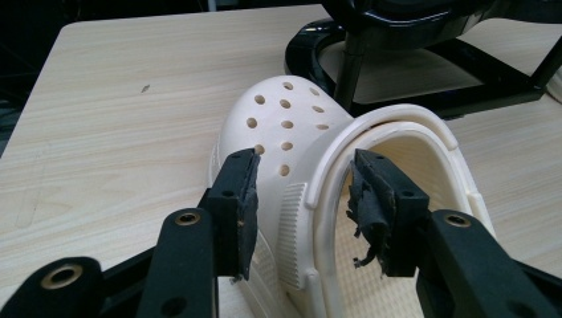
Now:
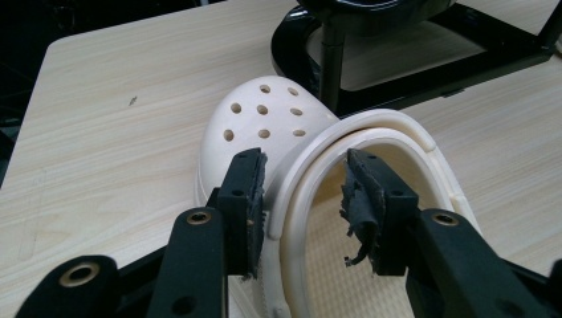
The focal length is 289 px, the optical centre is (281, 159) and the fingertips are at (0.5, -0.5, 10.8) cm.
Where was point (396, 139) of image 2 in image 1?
[424, 134]
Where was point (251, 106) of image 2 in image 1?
[274, 99]
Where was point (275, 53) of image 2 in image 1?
[288, 62]
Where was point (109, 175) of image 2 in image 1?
[117, 155]
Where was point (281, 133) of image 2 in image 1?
[304, 125]
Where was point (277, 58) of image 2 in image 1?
[291, 67]
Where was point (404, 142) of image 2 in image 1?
[430, 137]
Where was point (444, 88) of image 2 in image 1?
[447, 111]
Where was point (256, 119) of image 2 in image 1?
[279, 111]
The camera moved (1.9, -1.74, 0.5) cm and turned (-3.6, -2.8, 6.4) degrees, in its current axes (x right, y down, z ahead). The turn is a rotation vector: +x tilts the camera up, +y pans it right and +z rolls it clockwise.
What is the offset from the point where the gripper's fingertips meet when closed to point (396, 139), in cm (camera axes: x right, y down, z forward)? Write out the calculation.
Match in image 1: (424, 134)
Lens distortion: small
Without the rotation = (424, 134) rotated by (3.6, 2.8, -6.4) degrees = (439, 98)
Disparity in x = 439 − 396 = 43 px
Pixels from centre = 439 − 281 = 158 px
Depth = (focal length × move right − pixels from centre × move ahead) ÷ disparity = (289 × 1.9 − 158 × 0.5) ÷ 43 = (549.1 − 79) ÷ 43 = 470.1 ÷ 43 = 10.9 cm
Right of the camera = (x − centre x) × depth ÷ focal length = (396 − 281) × 10.9 ÷ 289 = 4.3 cm
Down from the camera = (y − centre y) × depth ÷ focal length = (139 − 159) × 10.9 ÷ 289 = -0.8 cm
From the fingertips = (right, down, depth) − fingertips = (4.3, -0.8, 10.9) − (0.5, -0.5, 10.8) = (3.8, -0.3, 0.1) cm
Between the fingers? maybe
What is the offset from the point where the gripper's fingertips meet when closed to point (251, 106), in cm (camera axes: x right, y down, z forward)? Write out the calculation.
Match in image 1: (274, 99)
Lens distortion: small
Without the rotation = (274, 99) rotated by (3.6, 2.8, -6.4) degrees = (280, 80)
Disparity in x = 280 − 251 = 29 px
Pixels from centre = 280 − 281 = -1 px
Depth = (focal length × move right − pixels from centre × move ahead) ÷ disparity = (289 × 1.9 − (-1) × 0.5) ÷ 29 = (549.1 − (-0.5)) ÷ 29 = 549.6 ÷ 29 = 19.0 cm
Right of the camera = (x − centre x) × depth ÷ focal length = (251 − 281) × 19.0 ÷ 289 = -2.0 cm
Down from the camera = (y − centre y) × depth ÷ focal length = (106 − 159) × 19.0 ÷ 289 = -3.5 cm
From the fingertips = (right, down, depth) − fingertips = (-2.0, -3.5, 19.0) − (0.5, -0.5, 10.8) = (-2.5, -3.0, 8.2) cm
Between the fingers? no
